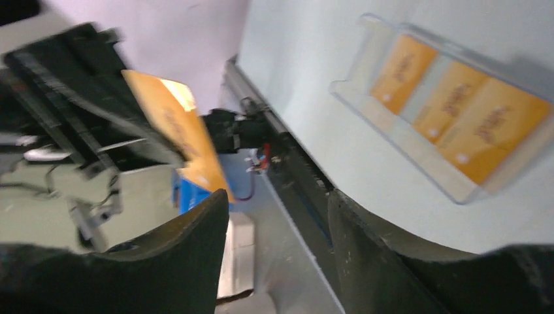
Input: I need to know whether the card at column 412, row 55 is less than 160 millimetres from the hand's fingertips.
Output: No.
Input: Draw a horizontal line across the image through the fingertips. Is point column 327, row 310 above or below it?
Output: Below.
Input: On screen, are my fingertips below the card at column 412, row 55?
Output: Yes.
